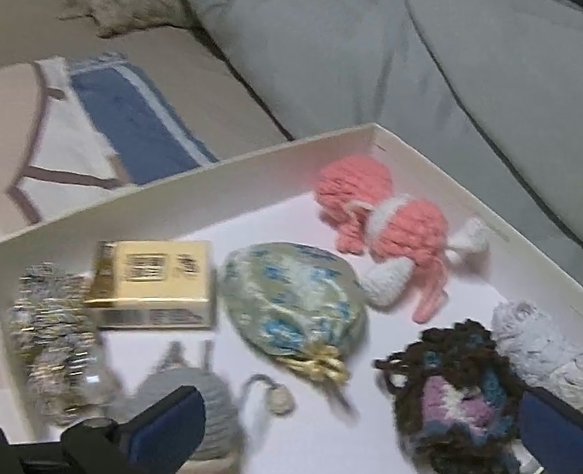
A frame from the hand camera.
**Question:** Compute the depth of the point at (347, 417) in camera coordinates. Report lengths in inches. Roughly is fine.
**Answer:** 11 inches

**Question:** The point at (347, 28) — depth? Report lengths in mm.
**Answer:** 479 millimetres

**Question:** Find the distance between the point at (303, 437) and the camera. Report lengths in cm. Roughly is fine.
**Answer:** 26 centimetres

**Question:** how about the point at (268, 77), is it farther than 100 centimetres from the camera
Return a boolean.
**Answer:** false

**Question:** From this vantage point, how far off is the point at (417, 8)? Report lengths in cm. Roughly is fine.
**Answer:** 46 centimetres

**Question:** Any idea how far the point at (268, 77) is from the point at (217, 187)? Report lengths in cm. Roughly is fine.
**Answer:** 20 centimetres

